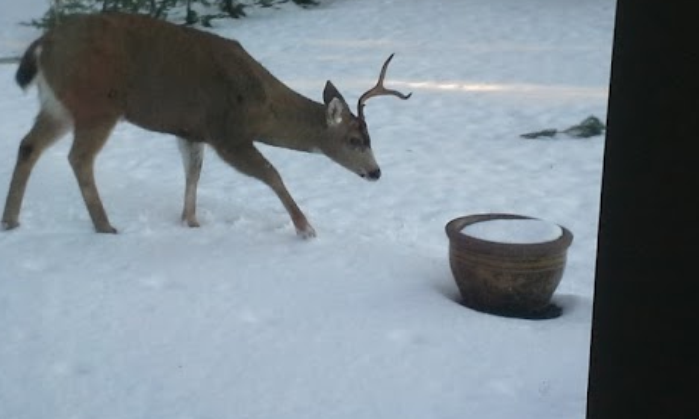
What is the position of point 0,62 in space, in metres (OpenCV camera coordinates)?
(-0.97, -0.41, 3.65)

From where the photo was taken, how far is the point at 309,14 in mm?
3194

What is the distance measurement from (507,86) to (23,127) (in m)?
1.29

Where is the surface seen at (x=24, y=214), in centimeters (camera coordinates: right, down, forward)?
(-81, 1, 331)

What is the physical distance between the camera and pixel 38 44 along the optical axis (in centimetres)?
332

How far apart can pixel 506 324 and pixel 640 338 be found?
201 cm

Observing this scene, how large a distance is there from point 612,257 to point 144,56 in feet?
9.45

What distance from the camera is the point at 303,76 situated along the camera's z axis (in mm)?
3442

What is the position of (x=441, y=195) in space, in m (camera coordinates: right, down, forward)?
(0.22, -0.03, 3.34)

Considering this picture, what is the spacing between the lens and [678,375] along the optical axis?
51cm

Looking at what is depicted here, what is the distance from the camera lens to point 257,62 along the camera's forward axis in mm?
3435

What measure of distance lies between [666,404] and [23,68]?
2979 millimetres

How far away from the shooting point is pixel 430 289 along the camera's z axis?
108 inches

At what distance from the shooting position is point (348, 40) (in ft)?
10.8

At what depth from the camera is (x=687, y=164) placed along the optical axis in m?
0.49

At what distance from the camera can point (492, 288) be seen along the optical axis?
2.58 m
